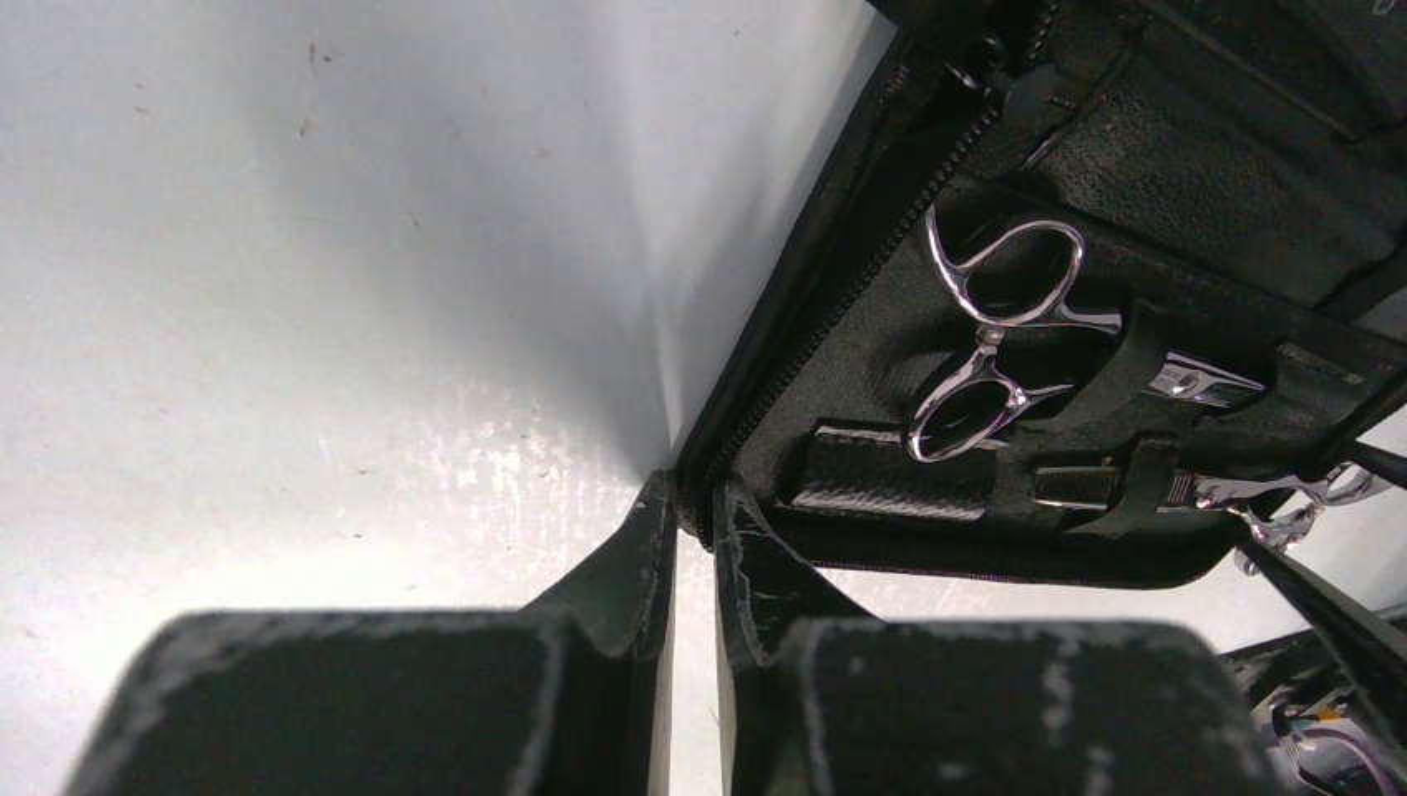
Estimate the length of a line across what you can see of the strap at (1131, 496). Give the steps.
Actual span ~ 3.3 cm
Opposite edges: (1100, 536), (1176, 441)
Apparent span = sqrt((1176 - 1100)**2 + (536 - 441)**2) = 122 px
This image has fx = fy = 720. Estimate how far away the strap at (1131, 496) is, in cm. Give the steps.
Distance = focal length * actual span / apparent span = 720 * 3.3 / 122 = 19.5 cm
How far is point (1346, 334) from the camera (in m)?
0.18
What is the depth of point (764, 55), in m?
0.10
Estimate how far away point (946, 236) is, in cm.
12.4
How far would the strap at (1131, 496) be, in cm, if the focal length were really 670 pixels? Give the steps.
Distance = focal length * actual span / apparent span = 670 * 3.3 / 122 = 18.1 cm
